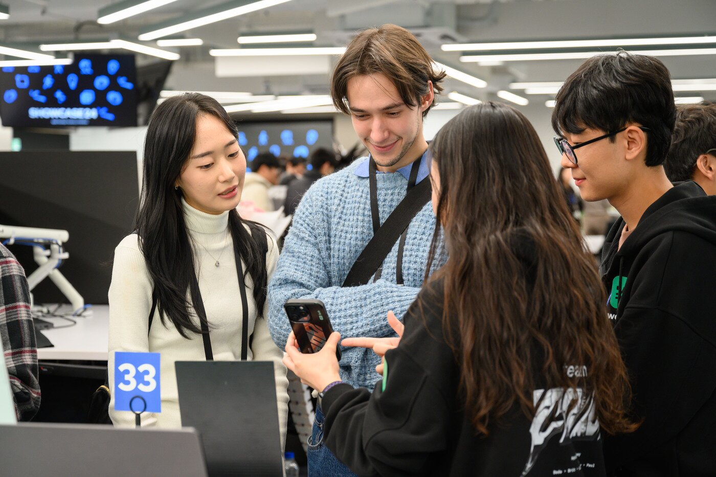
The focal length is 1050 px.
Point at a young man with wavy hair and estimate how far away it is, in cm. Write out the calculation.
Pixel: (361, 207)
Opposite edges: (311, 472), (401, 28)
Apparent size = sqrt((401 - 311)^2 + (472 - 28)^2) = 453 px
Real size ≈ 95.8 cm
Distance = focal length * real size / apparent size = 1050 * 95.8 / 453 = 222.1 cm
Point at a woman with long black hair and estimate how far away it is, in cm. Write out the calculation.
Pixel: (487, 332)
Opposite edges: (452, 475), (533, 128)
Apparent size = sqrt((533 - 452)^2 + (475 - 128)^2) = 356 px
Real size ≈ 60.7 cm
Distance = focal length * real size / apparent size = 1050 * 60.7 / 356 = 179.0 cm
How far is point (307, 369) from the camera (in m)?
1.988
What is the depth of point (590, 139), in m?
2.147
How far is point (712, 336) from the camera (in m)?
1.979
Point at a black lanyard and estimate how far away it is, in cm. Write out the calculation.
Pixel: (203, 312)
Opposite edges: (210, 360), (232, 234)
Apparent size = sqrt((232 - 210)^2 + (360 - 234)^2) = 128 px
Real size ≈ 28.7 cm
Distance = focal length * real size / apparent size = 1050 * 28.7 / 128 = 235.4 cm
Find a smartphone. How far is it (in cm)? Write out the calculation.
Pixel: (309, 324)
Opposite edges: (295, 300), (338, 360)
Apparent size = sqrt((338 - 295)^2 + (360 - 300)^2) = 74 px
Real size ≈ 14.2 cm
Distance = focal length * real size / apparent size = 1050 * 14.2 / 74 = 201.5 cm
